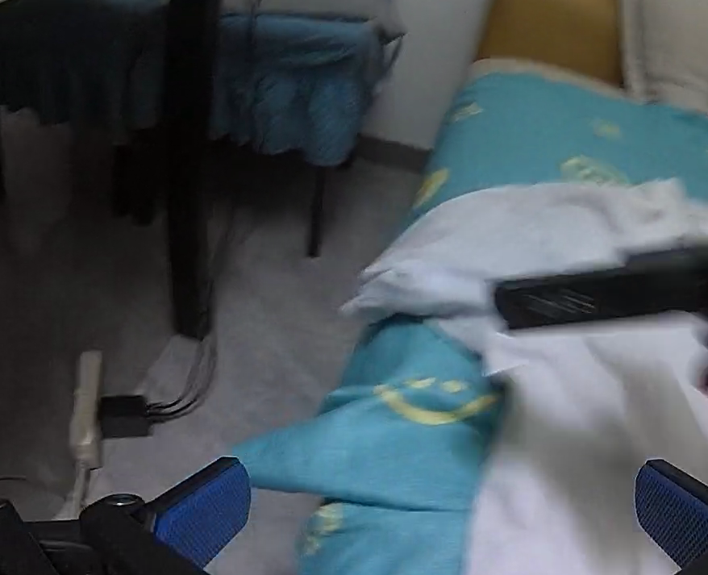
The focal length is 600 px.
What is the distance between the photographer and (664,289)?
202 mm

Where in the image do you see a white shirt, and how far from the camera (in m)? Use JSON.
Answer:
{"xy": [568, 404], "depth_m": 0.327}

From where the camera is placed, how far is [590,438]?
310 millimetres

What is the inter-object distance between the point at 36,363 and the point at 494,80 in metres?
0.805

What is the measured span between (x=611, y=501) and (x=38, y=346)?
0.844 metres

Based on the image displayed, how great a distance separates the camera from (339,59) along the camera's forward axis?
864mm

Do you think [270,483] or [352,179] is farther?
[352,179]

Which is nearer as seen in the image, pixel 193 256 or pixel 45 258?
pixel 193 256

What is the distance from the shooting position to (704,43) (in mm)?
850

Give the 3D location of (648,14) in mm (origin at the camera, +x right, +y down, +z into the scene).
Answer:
(500, -496, 889)

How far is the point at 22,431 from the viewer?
721 mm

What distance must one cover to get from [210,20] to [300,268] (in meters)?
0.533

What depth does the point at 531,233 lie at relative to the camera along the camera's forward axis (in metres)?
0.477

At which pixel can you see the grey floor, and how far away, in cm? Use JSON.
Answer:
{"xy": [36, 339], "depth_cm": 85.0}

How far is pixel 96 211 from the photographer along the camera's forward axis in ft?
3.655

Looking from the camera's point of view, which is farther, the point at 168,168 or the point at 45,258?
the point at 45,258

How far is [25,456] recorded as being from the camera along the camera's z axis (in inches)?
27.24

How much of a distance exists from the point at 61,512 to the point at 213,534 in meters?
0.665

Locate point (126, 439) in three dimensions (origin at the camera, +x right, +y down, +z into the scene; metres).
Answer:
(-0.308, 0.196, 0.741)

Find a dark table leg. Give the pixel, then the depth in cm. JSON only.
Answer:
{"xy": [193, 146], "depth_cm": 70.0}
